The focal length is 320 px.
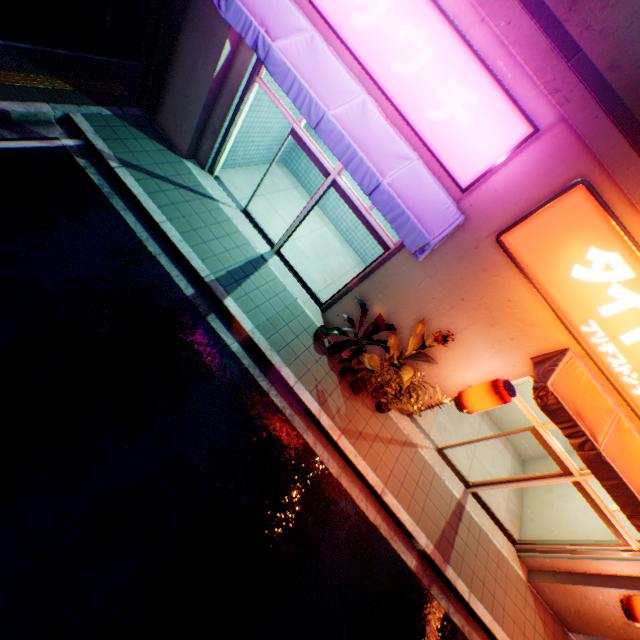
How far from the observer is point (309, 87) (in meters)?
4.86

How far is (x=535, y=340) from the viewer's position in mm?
5434

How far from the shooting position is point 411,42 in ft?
14.4

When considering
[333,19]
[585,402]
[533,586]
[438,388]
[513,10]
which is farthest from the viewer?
[533,586]

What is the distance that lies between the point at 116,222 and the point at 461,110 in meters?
6.06

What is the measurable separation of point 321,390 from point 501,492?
20.2 ft

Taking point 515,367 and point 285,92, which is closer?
point 285,92

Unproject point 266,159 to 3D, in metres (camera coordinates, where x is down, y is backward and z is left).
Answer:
(-4.59, -9.15, 1.53)

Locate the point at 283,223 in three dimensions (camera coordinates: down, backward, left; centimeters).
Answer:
(-258, -855, 98)

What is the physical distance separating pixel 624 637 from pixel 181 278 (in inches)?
470

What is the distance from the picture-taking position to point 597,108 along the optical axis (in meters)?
3.71

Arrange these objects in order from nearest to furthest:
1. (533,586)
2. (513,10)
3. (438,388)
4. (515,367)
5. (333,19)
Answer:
1. (513,10)
2. (333,19)
3. (515,367)
4. (438,388)
5. (533,586)

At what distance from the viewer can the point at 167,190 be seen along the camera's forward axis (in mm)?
6762

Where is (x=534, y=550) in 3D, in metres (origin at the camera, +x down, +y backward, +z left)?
(5.45, -7.57, -5.07)

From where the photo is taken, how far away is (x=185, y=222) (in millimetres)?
6645

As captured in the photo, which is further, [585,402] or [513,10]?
[585,402]

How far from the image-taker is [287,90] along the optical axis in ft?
16.2

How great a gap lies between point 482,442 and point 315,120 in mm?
9196

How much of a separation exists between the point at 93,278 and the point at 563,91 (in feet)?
23.2

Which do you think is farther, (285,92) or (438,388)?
(438,388)

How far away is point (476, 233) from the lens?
17.0 feet

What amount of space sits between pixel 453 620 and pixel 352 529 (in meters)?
2.83

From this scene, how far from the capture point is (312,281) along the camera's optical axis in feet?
26.7
